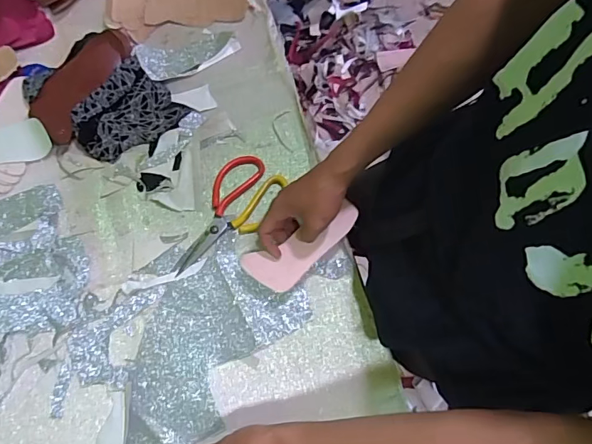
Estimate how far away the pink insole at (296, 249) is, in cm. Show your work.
Opposite edges: (244, 271), (358, 211)
Real size ≈ 17.3 cm
Size in pixels = √((358 - 244)² + (271 - 211)²) = 129 px
Focal length ≈ 440 px
Depth = focal length · real size / size in pixels = 440 · 17.3 / 129 = 59.0 cm
